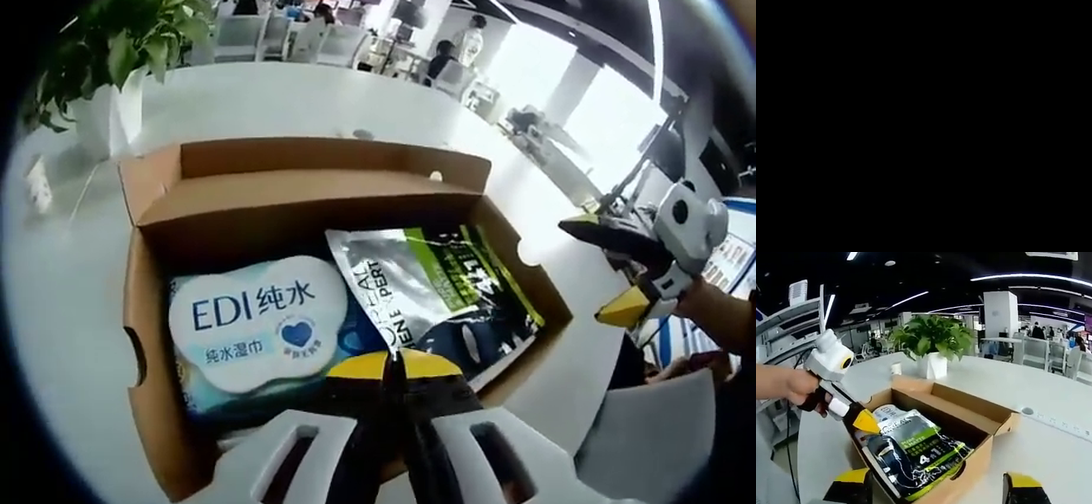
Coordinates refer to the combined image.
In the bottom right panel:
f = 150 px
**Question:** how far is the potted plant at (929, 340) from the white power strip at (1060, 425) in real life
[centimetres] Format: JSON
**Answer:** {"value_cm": 56.2}

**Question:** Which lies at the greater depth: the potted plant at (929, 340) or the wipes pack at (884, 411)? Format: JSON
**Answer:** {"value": "potted plant"}

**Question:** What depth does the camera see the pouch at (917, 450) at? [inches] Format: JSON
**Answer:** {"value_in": 7.7}

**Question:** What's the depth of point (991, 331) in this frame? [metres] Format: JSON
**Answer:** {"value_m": 4.386}

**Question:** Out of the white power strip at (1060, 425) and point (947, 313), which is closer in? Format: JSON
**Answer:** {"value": "white power strip at (1060, 425)"}

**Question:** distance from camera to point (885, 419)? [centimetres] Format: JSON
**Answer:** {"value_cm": 29.3}

